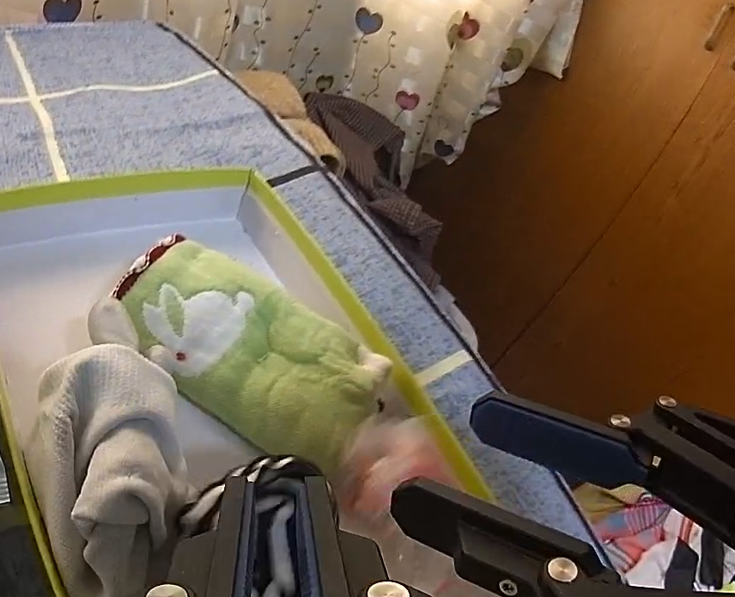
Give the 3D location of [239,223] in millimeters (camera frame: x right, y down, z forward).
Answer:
(-73, -44, 298)

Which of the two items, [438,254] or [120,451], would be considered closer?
[120,451]

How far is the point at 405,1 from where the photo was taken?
2.488ft

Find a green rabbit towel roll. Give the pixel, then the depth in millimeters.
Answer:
[264, 350], 201 millimeters

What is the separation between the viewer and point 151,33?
0.46 m

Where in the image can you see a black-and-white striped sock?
[268,572]

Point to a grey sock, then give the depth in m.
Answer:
(101, 435), 0.130 m

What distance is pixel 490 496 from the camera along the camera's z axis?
19.4 cm

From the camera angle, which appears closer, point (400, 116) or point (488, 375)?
point (488, 375)

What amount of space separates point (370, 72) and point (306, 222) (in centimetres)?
64.4

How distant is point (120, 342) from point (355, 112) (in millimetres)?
801

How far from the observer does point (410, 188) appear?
1114mm

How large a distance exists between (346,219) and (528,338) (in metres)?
0.78

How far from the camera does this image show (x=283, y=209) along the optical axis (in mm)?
270

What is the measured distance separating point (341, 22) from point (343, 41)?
3.8 cm

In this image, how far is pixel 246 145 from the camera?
349 mm

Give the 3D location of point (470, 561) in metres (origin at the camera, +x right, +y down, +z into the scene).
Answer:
(0.025, 0.058, 0.108)

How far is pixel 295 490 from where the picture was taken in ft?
0.36

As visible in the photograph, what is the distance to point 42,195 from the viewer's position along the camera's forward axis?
0.694ft

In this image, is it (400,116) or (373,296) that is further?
(400,116)
